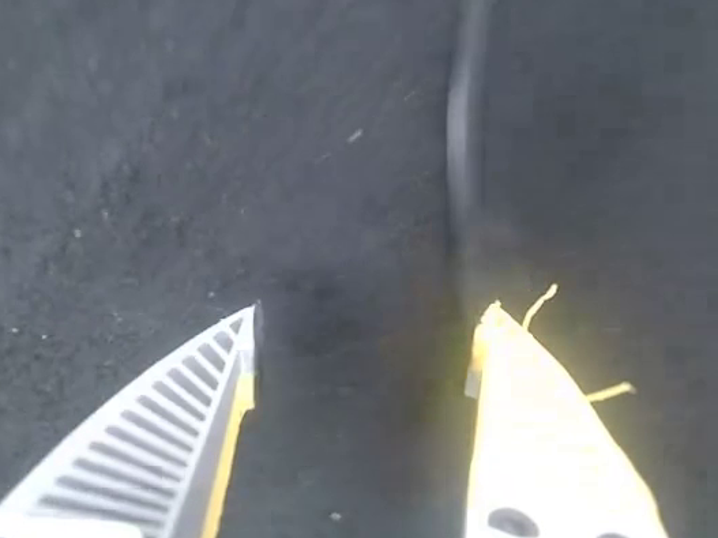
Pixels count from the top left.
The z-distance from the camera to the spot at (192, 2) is 129 mm.
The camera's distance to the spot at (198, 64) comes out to 133 mm.
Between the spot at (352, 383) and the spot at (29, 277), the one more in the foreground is the spot at (29, 277).
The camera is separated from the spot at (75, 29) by 125 mm.
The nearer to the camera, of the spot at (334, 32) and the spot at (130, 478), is the spot at (130, 478).
